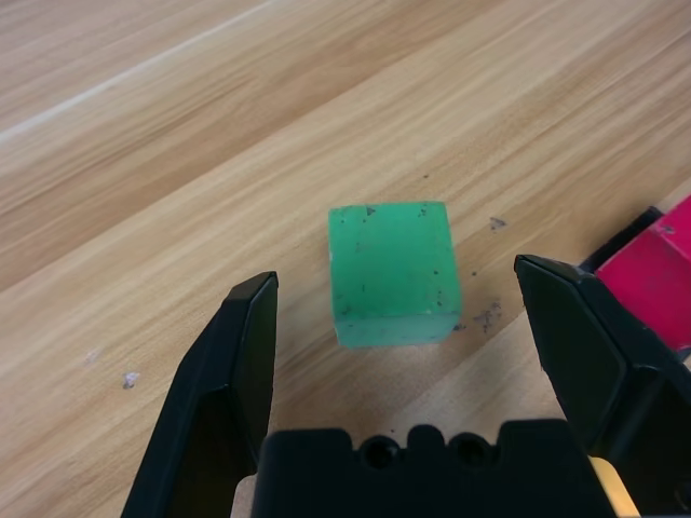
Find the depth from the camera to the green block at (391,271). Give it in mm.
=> 133 millimeters.
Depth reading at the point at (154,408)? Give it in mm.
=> 157 millimeters.
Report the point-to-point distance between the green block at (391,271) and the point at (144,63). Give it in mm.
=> 197 millimeters.
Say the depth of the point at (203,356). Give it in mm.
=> 84 millimeters.
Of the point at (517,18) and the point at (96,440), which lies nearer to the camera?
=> The point at (96,440).
